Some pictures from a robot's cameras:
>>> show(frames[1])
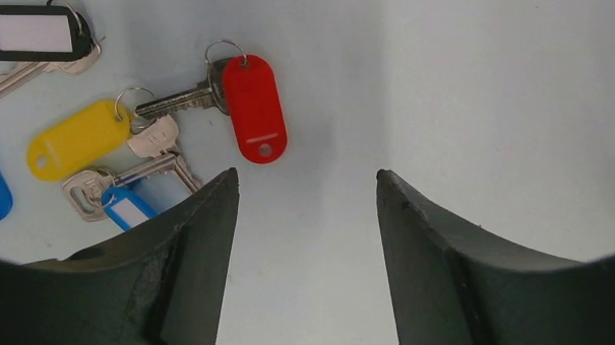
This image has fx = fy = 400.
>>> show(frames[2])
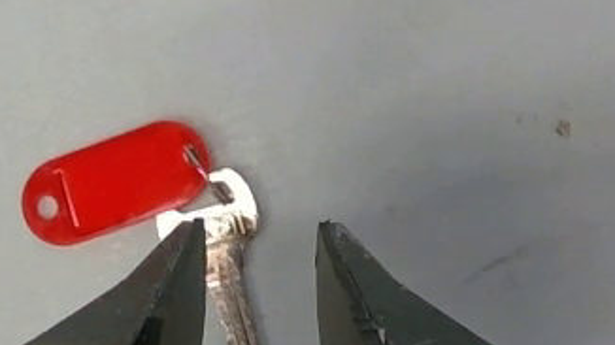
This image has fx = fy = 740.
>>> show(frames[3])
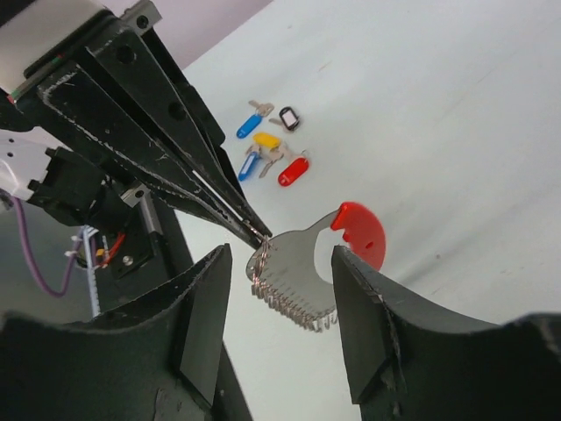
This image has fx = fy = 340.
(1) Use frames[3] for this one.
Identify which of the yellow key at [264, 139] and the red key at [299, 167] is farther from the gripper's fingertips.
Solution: The yellow key.
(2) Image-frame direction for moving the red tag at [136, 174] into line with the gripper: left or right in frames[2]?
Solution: Right.
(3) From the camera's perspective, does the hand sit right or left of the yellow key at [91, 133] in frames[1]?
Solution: Right.
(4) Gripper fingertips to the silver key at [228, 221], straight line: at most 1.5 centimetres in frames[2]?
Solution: No.
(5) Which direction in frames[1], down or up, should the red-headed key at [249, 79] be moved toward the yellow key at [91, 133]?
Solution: Down.
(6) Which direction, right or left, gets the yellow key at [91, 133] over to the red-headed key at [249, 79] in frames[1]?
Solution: Right.
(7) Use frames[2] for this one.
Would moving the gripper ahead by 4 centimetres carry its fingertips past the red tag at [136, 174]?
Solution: Yes.
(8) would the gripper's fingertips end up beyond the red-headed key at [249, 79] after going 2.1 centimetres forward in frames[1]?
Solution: No.
